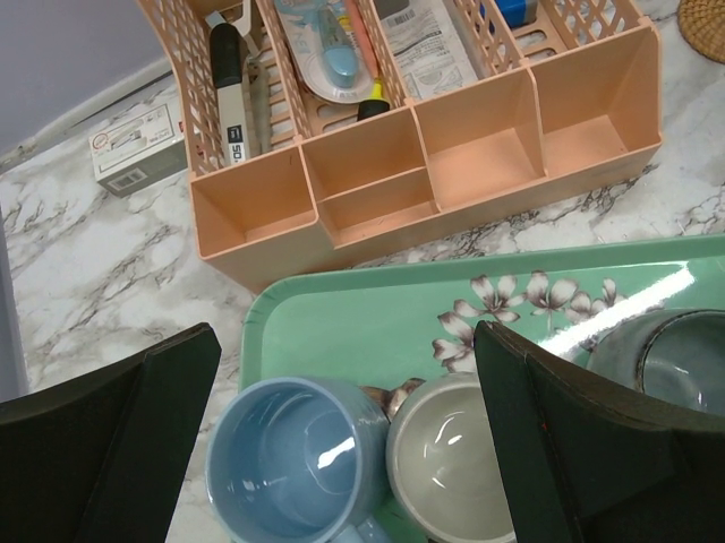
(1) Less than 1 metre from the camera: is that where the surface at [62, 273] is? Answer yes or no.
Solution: Yes.
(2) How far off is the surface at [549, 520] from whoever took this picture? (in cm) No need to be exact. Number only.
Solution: 9
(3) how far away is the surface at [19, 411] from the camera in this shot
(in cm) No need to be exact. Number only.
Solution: 8
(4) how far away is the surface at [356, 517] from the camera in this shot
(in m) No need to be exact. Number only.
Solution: 0.24
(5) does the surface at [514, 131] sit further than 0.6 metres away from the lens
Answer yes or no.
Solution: No.
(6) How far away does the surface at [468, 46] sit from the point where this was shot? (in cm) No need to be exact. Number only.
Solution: 38
